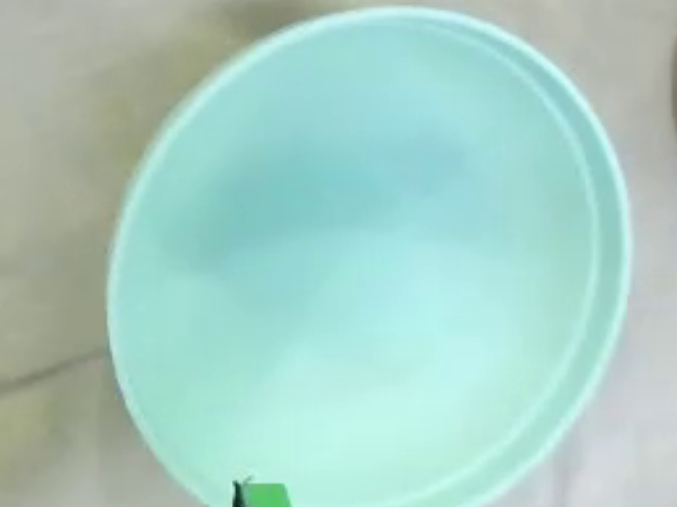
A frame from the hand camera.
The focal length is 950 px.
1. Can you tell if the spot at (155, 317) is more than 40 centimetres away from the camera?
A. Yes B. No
B. No
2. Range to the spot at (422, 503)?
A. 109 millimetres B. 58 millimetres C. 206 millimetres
C. 206 millimetres
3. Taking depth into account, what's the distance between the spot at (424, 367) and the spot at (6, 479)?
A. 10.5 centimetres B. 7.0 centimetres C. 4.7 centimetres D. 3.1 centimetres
A. 10.5 centimetres
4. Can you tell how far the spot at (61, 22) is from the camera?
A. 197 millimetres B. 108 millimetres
A. 197 millimetres
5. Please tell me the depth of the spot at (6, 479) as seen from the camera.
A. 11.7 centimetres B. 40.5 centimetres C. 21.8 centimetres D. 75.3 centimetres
C. 21.8 centimetres
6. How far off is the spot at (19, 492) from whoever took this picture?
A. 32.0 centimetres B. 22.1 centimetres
B. 22.1 centimetres
